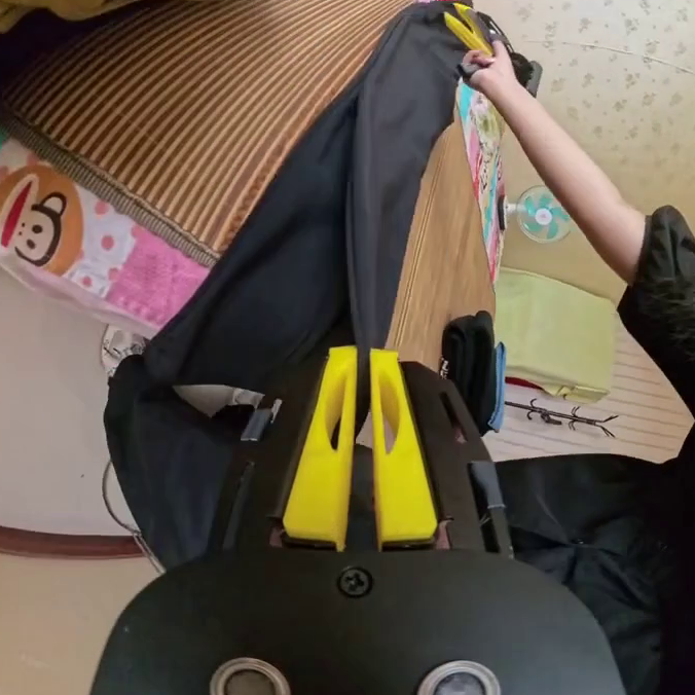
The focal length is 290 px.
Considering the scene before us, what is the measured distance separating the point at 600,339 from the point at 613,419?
77.4 cm

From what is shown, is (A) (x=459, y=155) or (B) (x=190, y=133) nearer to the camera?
(B) (x=190, y=133)

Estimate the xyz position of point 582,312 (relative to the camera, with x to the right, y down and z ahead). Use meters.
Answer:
(2.077, -0.338, 2.023)

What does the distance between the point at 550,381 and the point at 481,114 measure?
2146 millimetres

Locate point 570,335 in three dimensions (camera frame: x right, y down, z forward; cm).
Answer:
(190.9, -12.0, 202.2)

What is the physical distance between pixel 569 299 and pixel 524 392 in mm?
946

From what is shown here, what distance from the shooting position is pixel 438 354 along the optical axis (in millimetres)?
734

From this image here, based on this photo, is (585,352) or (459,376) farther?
(585,352)

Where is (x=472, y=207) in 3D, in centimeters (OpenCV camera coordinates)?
(42.9, -49.7, 88.4)

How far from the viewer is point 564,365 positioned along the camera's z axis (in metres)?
1.992

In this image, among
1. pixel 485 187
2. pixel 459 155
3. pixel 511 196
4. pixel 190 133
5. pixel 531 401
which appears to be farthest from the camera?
pixel 531 401

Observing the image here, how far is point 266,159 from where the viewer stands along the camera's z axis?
246 millimetres

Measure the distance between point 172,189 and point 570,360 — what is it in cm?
271.2

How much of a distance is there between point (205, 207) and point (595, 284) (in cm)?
293.2

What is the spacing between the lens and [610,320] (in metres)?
1.932

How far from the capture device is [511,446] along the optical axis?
7.406 feet

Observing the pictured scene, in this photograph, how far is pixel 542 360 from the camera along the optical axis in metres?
2.067

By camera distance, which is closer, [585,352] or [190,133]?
[190,133]

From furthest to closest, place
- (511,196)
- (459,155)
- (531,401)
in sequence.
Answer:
(531,401) → (511,196) → (459,155)

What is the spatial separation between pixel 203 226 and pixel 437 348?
626 millimetres

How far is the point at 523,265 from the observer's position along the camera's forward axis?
2200mm

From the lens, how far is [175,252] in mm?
198

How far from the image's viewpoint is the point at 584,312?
2018 millimetres
